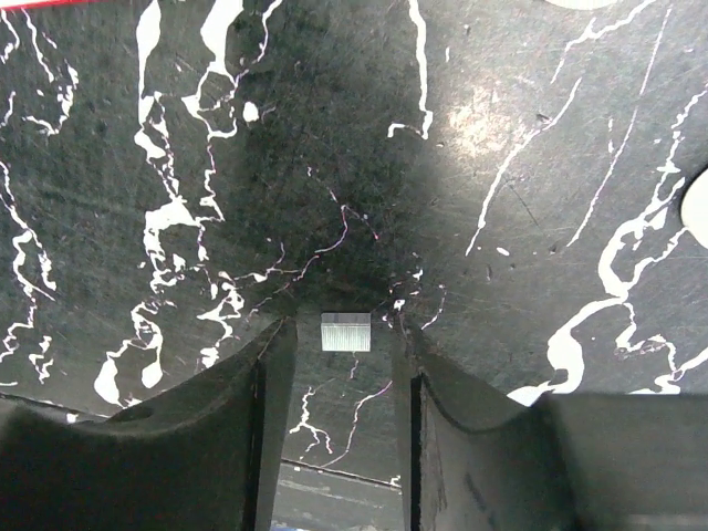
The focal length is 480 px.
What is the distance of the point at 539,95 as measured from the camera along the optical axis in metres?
0.113

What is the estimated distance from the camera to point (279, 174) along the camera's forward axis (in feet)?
0.418

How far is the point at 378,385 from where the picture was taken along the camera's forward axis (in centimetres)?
17.9

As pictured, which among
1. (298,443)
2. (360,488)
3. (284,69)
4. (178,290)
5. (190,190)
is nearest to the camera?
(284,69)

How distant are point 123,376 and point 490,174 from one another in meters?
0.149

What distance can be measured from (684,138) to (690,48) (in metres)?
0.022

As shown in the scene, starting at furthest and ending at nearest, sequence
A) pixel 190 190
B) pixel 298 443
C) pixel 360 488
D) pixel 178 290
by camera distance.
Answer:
pixel 360 488, pixel 298 443, pixel 178 290, pixel 190 190

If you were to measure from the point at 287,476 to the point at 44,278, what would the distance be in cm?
13.5

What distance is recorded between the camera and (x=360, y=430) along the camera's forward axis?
197 mm

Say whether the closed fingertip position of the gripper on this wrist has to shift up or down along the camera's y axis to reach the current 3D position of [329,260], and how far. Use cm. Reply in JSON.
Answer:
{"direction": "up", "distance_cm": 2.1}

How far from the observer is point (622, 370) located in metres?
0.171

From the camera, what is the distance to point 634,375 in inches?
6.79

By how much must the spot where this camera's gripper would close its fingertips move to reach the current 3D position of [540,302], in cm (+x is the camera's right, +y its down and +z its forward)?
(6.4, -0.7, 0.3)

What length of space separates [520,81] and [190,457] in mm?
103

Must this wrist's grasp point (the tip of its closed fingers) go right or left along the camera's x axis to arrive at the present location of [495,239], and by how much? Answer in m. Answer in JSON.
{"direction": "right", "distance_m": 0.045}

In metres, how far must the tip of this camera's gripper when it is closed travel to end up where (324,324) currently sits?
0.011

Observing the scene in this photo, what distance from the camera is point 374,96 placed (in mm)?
114

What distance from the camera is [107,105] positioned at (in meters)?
0.117

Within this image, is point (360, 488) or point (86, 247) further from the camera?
point (360, 488)

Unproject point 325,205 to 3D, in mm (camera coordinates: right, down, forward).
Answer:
(-8, -17, 133)

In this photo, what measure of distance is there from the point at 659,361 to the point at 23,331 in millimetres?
224

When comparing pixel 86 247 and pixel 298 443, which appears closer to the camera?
pixel 86 247

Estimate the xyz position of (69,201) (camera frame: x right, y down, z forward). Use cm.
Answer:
(-7.9, -1.8, 13.4)

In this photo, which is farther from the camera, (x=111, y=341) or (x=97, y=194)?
(x=111, y=341)

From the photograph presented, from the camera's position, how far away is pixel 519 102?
0.114 metres

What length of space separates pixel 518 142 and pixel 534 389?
0.333ft

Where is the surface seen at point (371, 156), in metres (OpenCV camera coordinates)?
(0.004, -0.028, 0.123)
